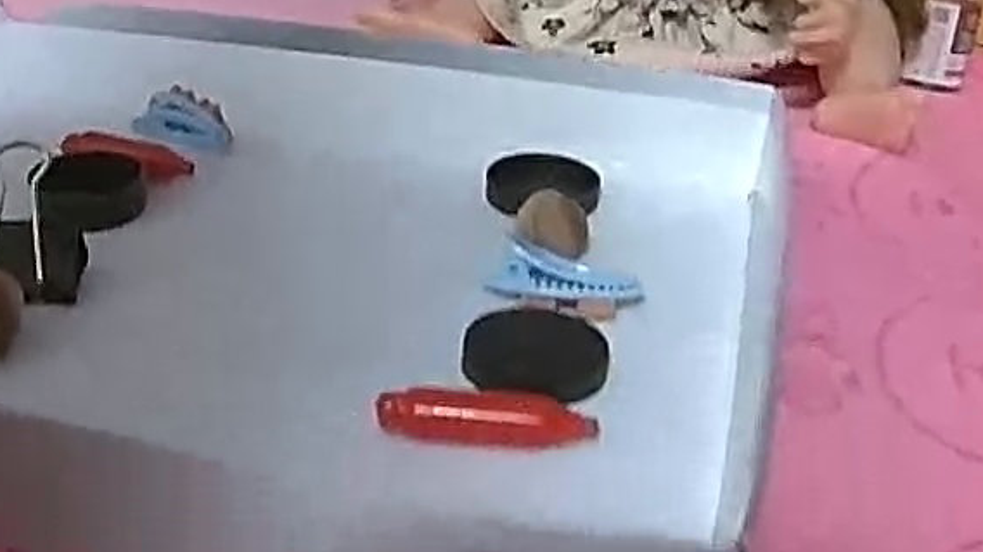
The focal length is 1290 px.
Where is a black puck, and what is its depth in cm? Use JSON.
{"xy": [518, 350], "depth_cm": 29.4}
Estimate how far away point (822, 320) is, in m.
0.327
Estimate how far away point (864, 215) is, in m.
0.386
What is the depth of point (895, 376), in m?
0.303
